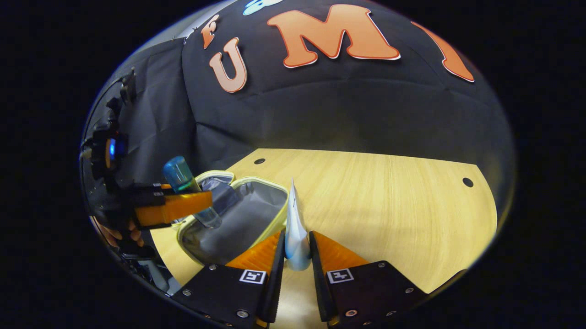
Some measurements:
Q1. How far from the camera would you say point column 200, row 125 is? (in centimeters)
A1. About 78.7 cm from the camera.

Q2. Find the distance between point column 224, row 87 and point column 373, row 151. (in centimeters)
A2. Approximately 71.4 cm.

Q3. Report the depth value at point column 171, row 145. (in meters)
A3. The depth is 0.649 m.

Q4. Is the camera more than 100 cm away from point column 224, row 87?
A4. No.

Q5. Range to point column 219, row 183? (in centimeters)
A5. Maybe 49.7 cm.

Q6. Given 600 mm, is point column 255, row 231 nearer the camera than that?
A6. Yes.

